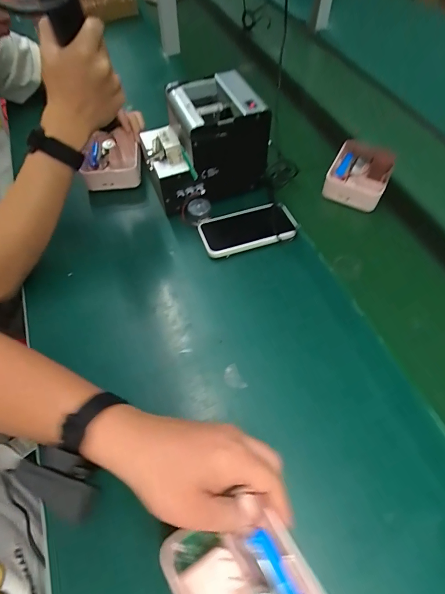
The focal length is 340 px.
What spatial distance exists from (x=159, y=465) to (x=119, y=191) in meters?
0.494

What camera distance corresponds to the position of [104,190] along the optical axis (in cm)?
61.6

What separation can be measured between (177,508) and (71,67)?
53.7cm

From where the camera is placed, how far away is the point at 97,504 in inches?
10.88

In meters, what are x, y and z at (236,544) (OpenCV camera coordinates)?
(0.013, 0.219, 0.303)

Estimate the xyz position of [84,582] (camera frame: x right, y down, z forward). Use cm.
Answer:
(-11.7, 24.2, 29.1)

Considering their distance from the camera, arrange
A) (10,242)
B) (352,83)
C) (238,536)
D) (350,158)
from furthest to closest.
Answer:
(352,83), (350,158), (10,242), (238,536)

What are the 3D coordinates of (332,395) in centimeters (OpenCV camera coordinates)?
(14.0, 12.5, 43.6)

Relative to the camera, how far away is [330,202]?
62.7 cm

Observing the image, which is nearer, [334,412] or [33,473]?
[33,473]

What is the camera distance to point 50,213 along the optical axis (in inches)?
19.62

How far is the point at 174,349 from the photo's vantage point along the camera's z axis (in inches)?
17.82

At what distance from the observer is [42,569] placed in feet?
1.192

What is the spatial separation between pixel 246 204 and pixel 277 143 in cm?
16.3

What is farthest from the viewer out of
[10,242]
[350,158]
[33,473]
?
[350,158]

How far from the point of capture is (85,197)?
56.8 centimetres

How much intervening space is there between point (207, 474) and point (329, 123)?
131.1 centimetres

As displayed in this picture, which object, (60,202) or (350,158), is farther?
(350,158)

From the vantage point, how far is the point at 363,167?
1.991 feet

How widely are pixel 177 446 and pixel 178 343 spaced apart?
18.1 centimetres

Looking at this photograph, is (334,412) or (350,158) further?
(350,158)

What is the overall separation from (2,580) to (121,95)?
1.762 feet

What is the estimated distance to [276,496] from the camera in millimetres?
302
